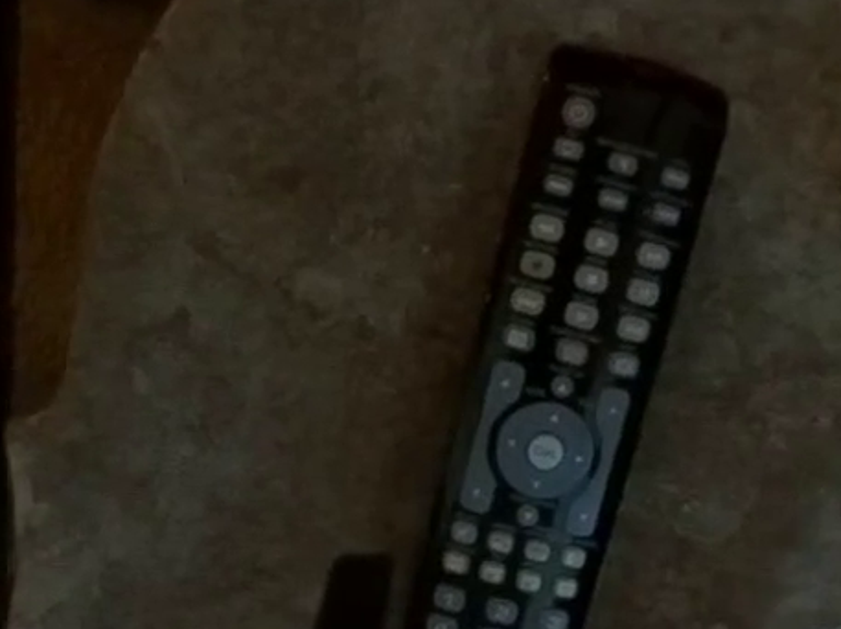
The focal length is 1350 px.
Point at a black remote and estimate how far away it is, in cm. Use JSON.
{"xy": [626, 116], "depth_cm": 34.0}
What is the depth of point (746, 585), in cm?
39.3
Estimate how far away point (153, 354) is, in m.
0.371
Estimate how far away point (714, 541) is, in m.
0.390
